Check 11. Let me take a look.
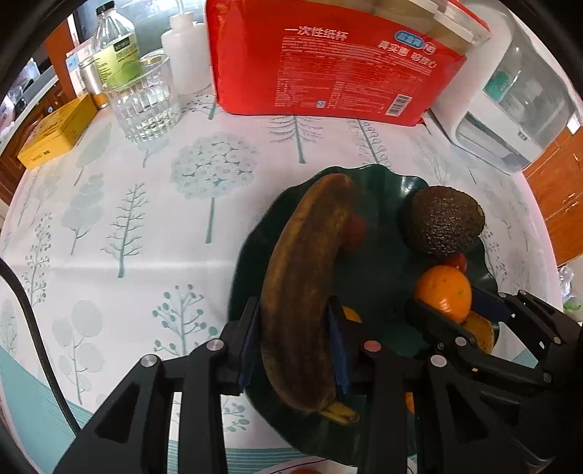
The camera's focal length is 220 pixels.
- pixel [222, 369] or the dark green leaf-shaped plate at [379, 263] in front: Pixel [222, 369]
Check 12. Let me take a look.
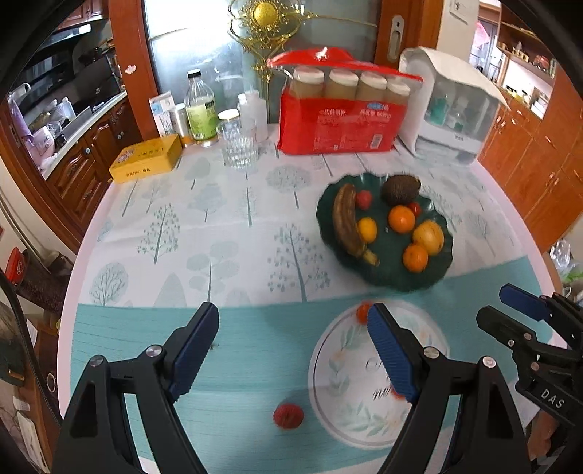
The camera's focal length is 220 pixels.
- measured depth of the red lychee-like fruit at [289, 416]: 19 cm
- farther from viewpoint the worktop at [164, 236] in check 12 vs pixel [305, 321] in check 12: The worktop at [164, 236] in check 12
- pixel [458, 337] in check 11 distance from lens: 9 cm
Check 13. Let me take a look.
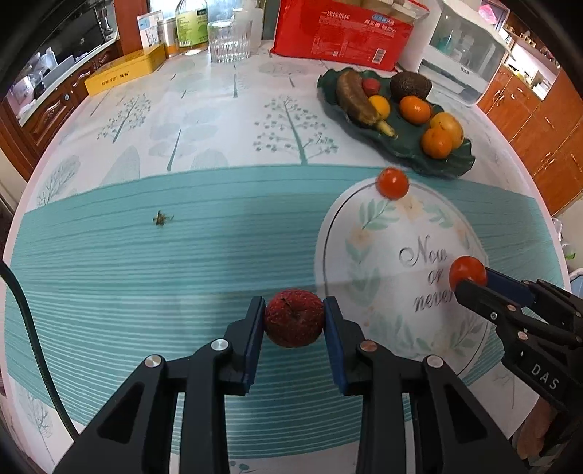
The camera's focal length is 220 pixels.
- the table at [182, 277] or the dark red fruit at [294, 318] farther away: The table
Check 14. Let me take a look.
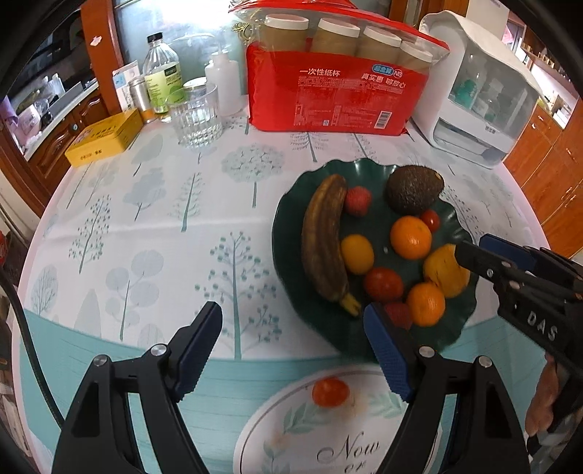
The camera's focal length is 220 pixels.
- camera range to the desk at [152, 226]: 23 cm
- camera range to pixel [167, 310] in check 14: 19 cm
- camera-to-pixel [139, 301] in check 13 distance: 13 cm
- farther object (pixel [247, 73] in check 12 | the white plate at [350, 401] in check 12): Pixel [247, 73] in check 12
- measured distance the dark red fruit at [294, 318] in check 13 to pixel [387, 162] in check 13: 19 cm
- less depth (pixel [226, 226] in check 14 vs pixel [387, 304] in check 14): Pixel [387, 304] in check 14
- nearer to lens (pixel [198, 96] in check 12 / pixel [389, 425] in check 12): Pixel [389, 425] in check 12
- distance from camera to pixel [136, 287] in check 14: 20 cm
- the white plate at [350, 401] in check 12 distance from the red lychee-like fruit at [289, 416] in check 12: 8 cm
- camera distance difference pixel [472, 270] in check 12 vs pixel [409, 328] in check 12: 5 cm
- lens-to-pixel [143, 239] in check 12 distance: 34 cm
